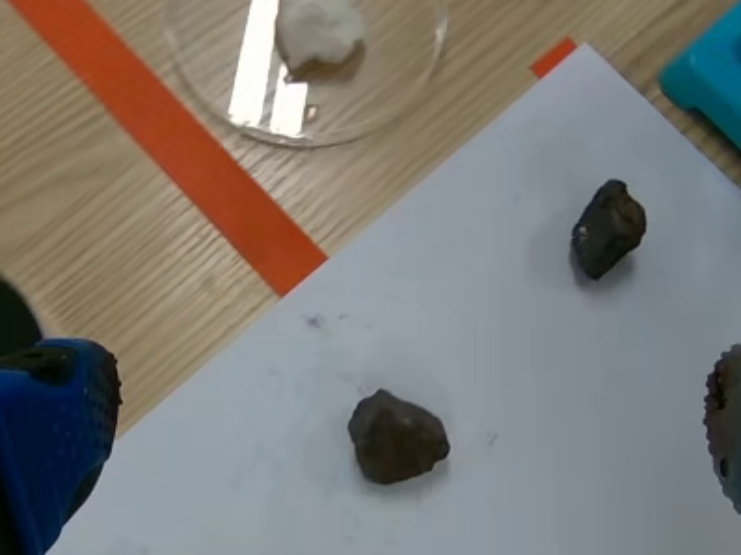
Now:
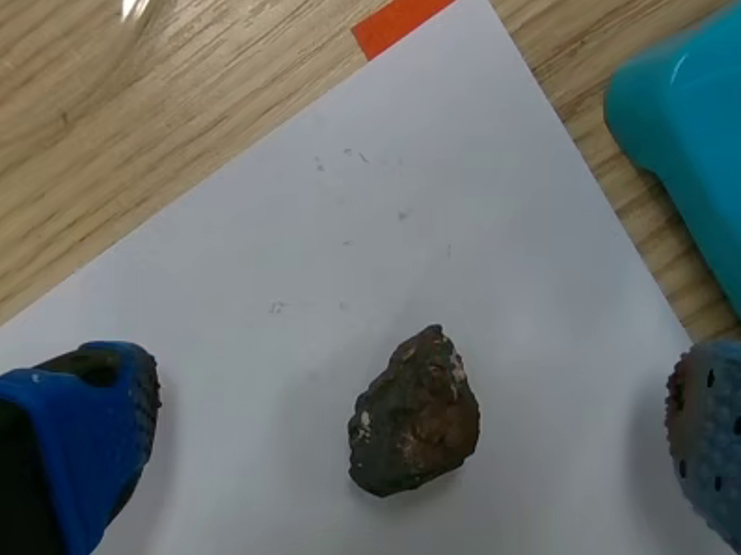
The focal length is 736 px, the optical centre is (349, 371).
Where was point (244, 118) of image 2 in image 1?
[485, 111]
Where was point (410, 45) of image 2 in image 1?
[559, 71]
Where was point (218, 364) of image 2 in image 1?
[491, 228]
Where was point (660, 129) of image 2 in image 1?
[693, 82]
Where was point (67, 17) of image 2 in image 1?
[394, 77]
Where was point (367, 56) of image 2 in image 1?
[539, 78]
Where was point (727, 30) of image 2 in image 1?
[712, 35]
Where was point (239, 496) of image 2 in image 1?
[514, 298]
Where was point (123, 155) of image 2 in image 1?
[428, 133]
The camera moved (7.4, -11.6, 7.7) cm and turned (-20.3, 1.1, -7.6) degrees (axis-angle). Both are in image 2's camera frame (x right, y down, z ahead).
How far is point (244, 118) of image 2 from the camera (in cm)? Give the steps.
Same point in image 1: (485, 111)
Lens distortion: small
Without the rotation = (485, 111) rotated by (20.3, -1.1, 7.6) degrees = (559, -212)
Shift in y = -212 - 118 = -330 px
Pixels from centre = -212 - 371 = -583 px
Depth = (focal length · move down - pixels from centre · move ahead) / shift = (736 · (-11.6) - (-583) · 7.7) / (-330) = (-8537.6 - (-4489.1)) / (-330) = -4048.5 / (-330) = 12.3 cm
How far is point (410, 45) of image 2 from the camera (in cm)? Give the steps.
Same point in image 1: (559, 71)
Lens distortion: small
Without the rotation = (559, 71) rotated by (20.3, -1.1, 7.6) degrees = (660, -256)
Shift in y = -256 - 45 = -301 px
Pixels from centre = -256 - 371 = -627 px
Depth = (focal length · move down - pixels from centre · move ahead) / shift = (736 · (-11.6) - (-627) · 7.7) / (-301) = (-8537.6 - (-4827.9)) / (-301) = -3709.7 / (-301) = 12.3 cm
